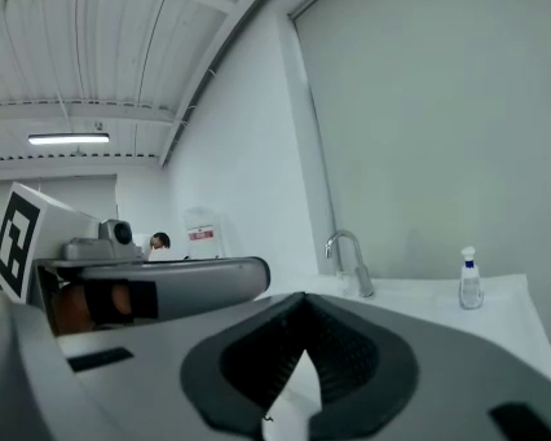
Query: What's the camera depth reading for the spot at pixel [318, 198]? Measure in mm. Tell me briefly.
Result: Roughly 894 millimeters.
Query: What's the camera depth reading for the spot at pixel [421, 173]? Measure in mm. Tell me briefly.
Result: Roughly 571 millimeters.
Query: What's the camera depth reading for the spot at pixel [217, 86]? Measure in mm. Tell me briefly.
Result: Roughly 1552 millimeters.
